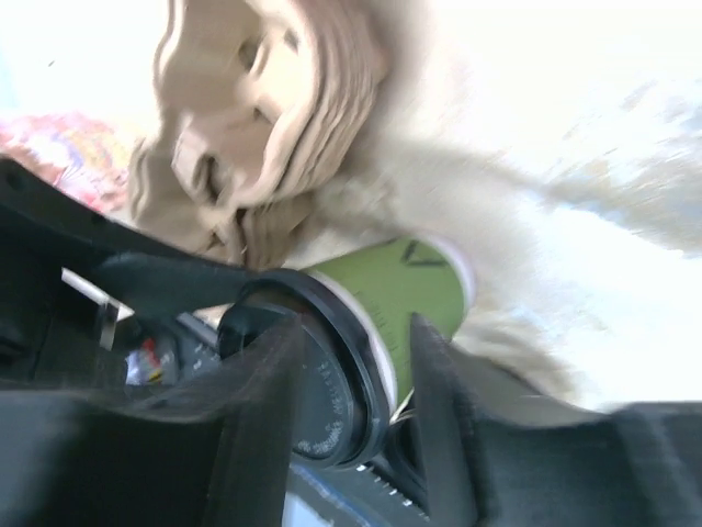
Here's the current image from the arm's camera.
Q1. Need depth of the spot at pixel (99, 271) from the camera.
A1. 7.3 inches

Q2. Please report the distance between the lens and the spot at pixel (42, 71).
A2. 20.2 inches

Q3. Which of these is closer to the viewer: the spot at pixel (405, 373) or the spot at pixel (267, 30)?
A3. the spot at pixel (405, 373)

